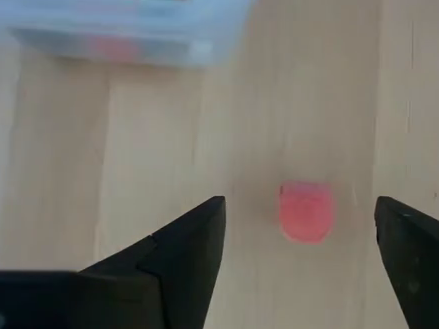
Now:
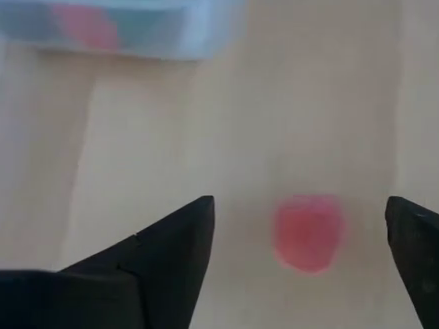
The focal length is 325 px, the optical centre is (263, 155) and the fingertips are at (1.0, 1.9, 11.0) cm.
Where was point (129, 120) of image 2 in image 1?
[145, 121]
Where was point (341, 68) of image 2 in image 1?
[328, 70]
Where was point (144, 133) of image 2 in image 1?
[160, 132]
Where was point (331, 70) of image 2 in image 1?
[320, 72]
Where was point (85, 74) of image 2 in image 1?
[101, 80]
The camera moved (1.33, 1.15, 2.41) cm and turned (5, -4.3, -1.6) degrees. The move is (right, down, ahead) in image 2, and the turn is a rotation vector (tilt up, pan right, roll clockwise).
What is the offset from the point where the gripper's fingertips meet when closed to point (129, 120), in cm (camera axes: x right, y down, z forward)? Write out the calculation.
Same point in image 1: (145, 121)
Lens distortion: small
With the camera's turn undone = (145, 121) rotated by (-5, 4.3, 1.6) degrees = (173, 147)
Disparity in x = 173 − 129 = 44 px
Pixels from centre = 173 − 263 = -90 px
Depth = (focal length × move right − pixels from centre × move ahead) / disparity = (325 × 1.33 − (-90) × 2.41) / 44 = (432.25 − (-216.9)) / 44 = 649.15 / 44 = 14.8 cm
Right of the camera = (x − centre x) × depth / focal length = (129 − 263) × 14.8 / 325 = -6.1 cm
Down from the camera = (y − centre y) × depth / focal length = (120 − 155) × 14.8 / 325 = -1.6 cm
Offset = (right, down, depth) − fingertips = (-6.1, -1.6, 14.8) − (1.0, 1.9, 11.0) = (-7.1, -3.5, 3.8) cm
Would closing now pinch that exact spot? no
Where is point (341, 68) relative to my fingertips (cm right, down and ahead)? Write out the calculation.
Same point in image 1: (328, 70)
Lens distortion: small
With the camera's turn undone = (328, 70) rotated by (-5, 4.3, 1.6) degrees = (354, 101)
Disparity in y = 101 − 68 = 33 px
Pixels from centre = 101 − 155 = -54 px
Depth = (focal length × move down − pixels from centre × move ahead) / disparity = (325 × 1.15 − (-54) × 2.41) / 33 = (373.75 − (-130.14)) / 33 = 503.89 / 33 = 15.3 cm
Right of the camera = (x − centre x) × depth / focal length = (341 − 263) × 15.3 / 325 = 3.7 cm
Down from the camera = (y − centre y) × depth / focal length = (68 − 155) × 15.3 / 325 = -4.1 cm
Offset = (right, down, depth) − fingertips = (3.7, -4.1, 15.3) − (1.0, 1.9, 11.0) = (2.7, -6.0, 4.3) cm
Would closing now pinch that exact spot? no
